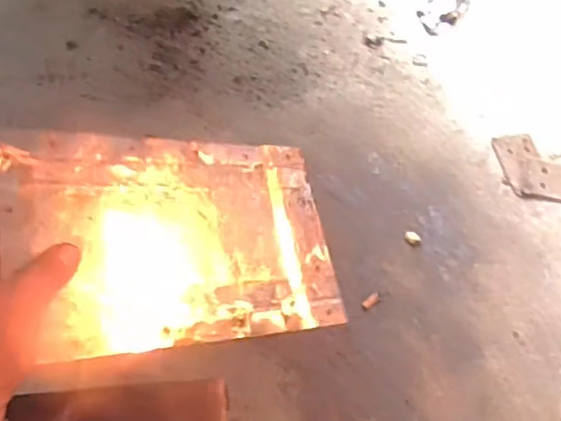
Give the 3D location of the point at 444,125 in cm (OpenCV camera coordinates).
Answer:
(31.8, -16.5, 117.8)

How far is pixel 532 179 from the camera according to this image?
1.108 metres

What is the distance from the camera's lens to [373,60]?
1283mm

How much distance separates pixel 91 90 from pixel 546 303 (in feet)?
3.162

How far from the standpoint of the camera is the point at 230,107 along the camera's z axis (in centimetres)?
122.5

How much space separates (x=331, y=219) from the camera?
105.8 cm

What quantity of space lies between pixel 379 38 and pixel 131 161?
980mm

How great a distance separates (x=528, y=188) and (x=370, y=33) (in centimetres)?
48.3

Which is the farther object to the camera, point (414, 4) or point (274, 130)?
point (414, 4)

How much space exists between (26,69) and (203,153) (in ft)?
3.170

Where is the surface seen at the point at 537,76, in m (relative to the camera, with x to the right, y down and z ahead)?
(0.520, -0.270, 1.230)

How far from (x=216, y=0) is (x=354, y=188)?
59.7 cm

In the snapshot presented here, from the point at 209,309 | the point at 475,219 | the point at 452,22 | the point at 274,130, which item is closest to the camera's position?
the point at 209,309

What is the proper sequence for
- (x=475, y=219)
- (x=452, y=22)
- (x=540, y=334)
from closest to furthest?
(x=540, y=334), (x=475, y=219), (x=452, y=22)

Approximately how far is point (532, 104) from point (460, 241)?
0.351 metres

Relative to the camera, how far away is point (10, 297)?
0.338 meters

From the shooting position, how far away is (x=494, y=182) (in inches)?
43.81

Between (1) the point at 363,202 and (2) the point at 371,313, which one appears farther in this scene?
(1) the point at 363,202

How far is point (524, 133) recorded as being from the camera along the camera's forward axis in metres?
1.164

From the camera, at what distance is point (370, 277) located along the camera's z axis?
1013 mm

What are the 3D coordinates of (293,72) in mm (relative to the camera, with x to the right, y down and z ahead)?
(28, -287, 1267)

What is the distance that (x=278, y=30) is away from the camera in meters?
1.336
